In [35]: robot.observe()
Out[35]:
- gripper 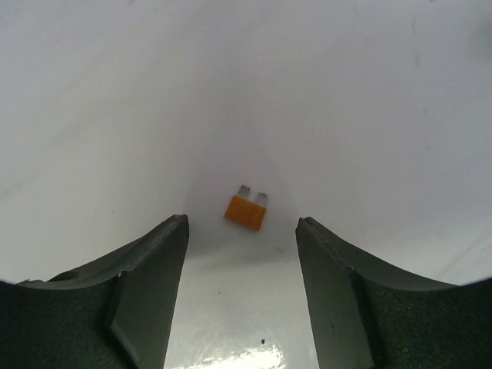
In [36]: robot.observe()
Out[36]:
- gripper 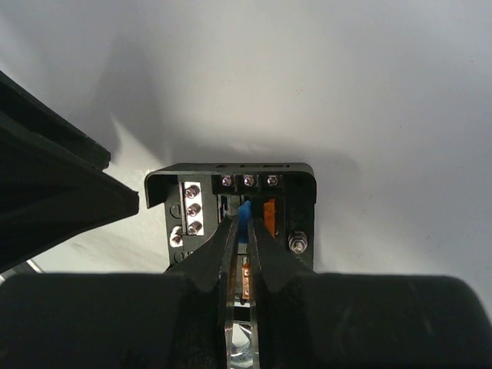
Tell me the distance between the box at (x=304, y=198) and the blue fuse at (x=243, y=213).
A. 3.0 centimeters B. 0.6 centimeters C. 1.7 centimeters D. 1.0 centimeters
A. 3.0 centimeters
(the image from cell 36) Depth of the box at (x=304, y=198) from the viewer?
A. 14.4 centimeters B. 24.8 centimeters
A. 14.4 centimeters
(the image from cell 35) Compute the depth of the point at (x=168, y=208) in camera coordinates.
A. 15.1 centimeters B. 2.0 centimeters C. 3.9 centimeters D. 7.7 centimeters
A. 15.1 centimeters
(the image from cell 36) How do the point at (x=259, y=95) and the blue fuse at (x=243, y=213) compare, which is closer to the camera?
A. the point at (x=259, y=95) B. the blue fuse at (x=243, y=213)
B. the blue fuse at (x=243, y=213)
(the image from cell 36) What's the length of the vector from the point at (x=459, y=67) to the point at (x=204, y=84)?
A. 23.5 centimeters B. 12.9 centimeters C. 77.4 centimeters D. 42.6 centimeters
B. 12.9 centimeters
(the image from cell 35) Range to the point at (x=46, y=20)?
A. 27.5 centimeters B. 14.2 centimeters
B. 14.2 centimeters
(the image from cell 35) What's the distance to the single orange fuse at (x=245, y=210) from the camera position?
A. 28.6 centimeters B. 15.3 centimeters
B. 15.3 centimeters
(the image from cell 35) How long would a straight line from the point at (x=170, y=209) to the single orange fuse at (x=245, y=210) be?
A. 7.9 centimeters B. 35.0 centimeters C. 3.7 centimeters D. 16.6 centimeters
C. 3.7 centimeters
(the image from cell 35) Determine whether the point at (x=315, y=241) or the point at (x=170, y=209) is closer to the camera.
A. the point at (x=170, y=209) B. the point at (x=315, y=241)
B. the point at (x=315, y=241)
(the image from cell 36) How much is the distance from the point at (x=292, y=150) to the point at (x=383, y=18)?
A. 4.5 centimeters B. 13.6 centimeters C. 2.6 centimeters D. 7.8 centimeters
D. 7.8 centimeters
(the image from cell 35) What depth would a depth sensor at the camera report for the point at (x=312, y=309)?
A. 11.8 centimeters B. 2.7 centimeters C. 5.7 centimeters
A. 11.8 centimeters
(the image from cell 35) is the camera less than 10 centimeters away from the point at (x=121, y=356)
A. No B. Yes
B. Yes
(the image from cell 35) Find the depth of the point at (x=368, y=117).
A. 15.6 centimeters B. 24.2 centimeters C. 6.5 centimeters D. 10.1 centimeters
A. 15.6 centimeters
